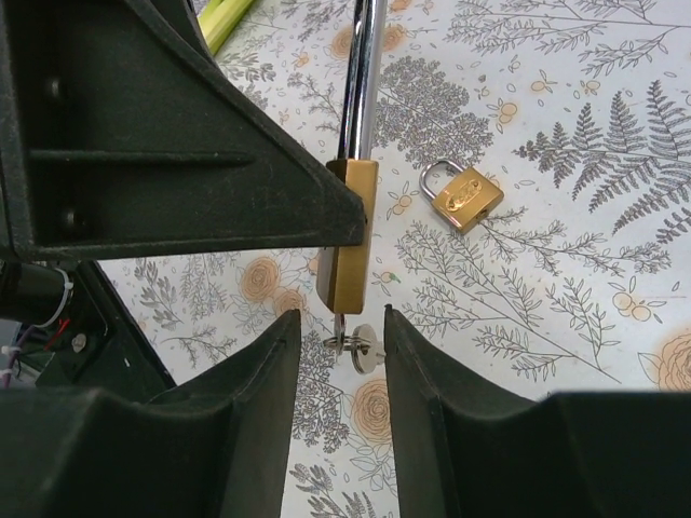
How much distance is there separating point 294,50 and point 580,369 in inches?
15.07

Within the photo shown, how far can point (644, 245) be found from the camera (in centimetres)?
23.1

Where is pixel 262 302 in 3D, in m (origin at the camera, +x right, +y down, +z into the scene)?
(-0.066, 0.031, 0.340)

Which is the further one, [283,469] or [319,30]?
[319,30]

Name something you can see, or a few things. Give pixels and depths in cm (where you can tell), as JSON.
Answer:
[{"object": "key", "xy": [365, 356]}, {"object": "small padlock", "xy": [462, 196], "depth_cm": 27.6}]

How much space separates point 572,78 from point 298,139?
219 millimetres

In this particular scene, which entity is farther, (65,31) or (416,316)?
(416,316)

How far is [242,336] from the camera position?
0.34 meters

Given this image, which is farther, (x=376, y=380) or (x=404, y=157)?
(x=404, y=157)

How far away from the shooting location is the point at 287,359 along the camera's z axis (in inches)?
4.30

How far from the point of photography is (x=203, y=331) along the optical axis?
36.0cm

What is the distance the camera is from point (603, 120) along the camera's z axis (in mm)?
263

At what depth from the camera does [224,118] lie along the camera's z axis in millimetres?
106

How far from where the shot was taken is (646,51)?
264 millimetres

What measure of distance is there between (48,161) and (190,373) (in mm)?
290

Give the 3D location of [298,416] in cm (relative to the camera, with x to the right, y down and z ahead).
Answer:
(-3.3, 10.6, 29.4)

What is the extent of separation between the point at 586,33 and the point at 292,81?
25.2 cm

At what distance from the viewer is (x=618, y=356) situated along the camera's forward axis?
0.721 feet
